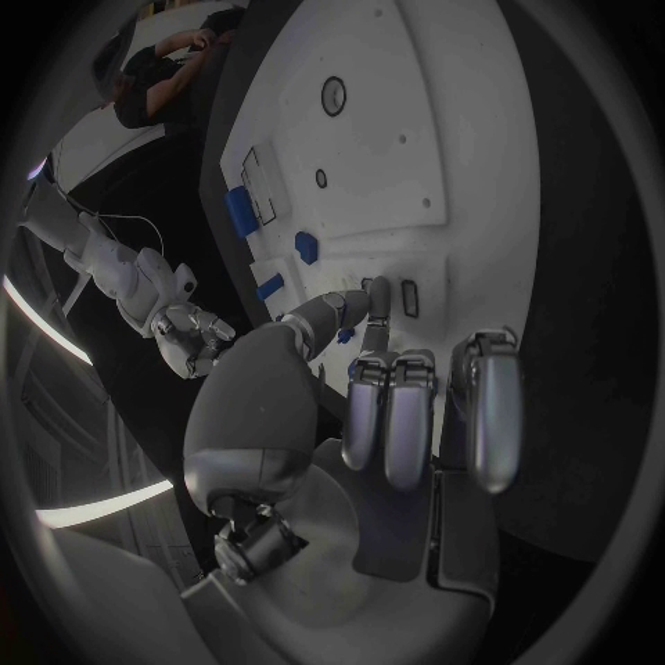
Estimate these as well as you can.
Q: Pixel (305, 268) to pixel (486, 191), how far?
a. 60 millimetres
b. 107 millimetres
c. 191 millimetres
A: c.
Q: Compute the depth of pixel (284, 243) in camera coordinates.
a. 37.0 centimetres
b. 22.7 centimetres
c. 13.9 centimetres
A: b.
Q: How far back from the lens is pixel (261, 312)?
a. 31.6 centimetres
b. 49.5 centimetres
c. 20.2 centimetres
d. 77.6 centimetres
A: b.
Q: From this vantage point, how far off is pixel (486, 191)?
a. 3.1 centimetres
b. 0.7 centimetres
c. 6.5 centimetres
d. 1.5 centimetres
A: c.
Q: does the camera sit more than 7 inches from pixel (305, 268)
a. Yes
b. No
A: a.
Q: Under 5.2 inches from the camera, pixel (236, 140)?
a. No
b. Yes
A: a.
